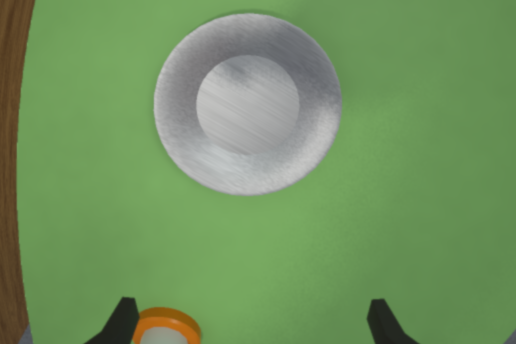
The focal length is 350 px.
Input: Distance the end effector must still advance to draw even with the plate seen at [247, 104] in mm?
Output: About 221 mm, forward only.
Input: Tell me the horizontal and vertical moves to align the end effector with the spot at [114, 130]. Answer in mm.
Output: Approximately 131 mm to the left and 3 mm up.
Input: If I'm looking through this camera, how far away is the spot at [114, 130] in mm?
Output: Approximately 310 mm.
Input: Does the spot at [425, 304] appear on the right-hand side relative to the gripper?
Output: yes
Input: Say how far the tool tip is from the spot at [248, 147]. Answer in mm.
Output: Approximately 223 mm.
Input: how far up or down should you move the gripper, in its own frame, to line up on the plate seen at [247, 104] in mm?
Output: 24 mm up.
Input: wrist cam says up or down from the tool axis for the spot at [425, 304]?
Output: Shift down, then it points at the spot at [425, 304].
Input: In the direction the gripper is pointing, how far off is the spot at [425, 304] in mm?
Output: It's 242 mm.
